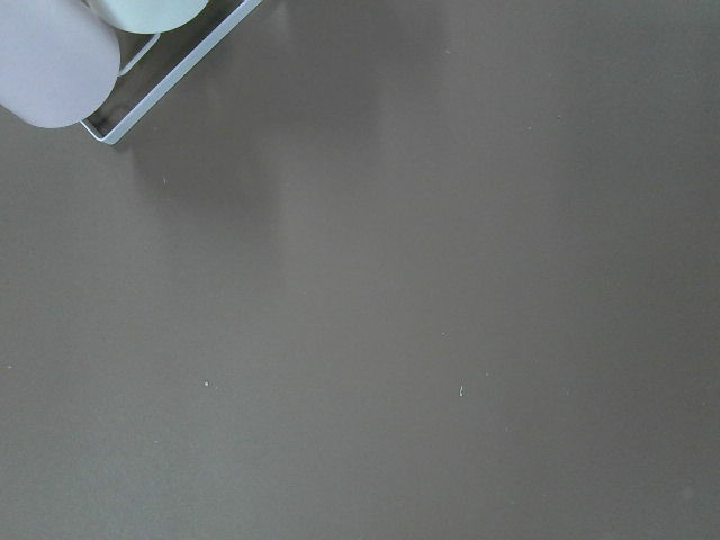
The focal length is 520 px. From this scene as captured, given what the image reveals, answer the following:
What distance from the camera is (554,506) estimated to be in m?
0.377

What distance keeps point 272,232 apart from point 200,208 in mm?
55

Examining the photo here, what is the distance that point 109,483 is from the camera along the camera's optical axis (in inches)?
15.35

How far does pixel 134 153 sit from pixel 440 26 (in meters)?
0.236

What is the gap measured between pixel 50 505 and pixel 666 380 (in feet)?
1.517

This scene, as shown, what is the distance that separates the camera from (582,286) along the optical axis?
36.9 centimetres

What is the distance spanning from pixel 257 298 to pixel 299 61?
172mm

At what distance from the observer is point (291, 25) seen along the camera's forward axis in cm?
37.0

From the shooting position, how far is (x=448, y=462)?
0.379 m

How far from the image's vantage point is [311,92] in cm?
37.2

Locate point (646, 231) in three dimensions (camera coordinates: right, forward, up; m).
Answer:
(0.200, 0.366, 0.029)

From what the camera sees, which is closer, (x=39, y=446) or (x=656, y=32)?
(x=656, y=32)

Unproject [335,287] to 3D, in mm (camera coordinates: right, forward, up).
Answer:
(-18, 377, -10)

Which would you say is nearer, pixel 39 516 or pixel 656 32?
pixel 656 32

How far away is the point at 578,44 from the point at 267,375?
0.321 metres

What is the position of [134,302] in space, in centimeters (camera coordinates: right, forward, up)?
(-16.6, 38.3, -2.1)

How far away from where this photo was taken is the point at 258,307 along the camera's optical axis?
0.380 m

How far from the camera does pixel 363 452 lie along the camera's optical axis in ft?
1.250

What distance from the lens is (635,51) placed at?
36.1 centimetres

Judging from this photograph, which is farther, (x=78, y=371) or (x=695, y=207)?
(x=78, y=371)

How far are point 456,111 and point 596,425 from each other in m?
0.244
